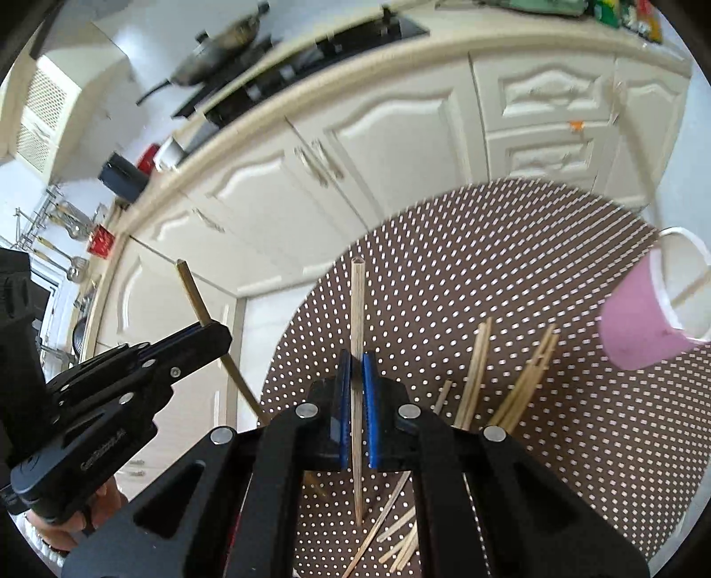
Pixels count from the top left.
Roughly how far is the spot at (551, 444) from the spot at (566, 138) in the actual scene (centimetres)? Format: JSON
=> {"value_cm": 71.7}
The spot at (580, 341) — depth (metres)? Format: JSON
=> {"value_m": 0.179}
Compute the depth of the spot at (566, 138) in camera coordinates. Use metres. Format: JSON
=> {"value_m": 0.466}
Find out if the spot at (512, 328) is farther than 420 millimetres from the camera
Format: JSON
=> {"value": false}
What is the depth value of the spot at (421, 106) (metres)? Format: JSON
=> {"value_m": 0.468}
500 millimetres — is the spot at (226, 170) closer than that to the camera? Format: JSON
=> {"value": false}
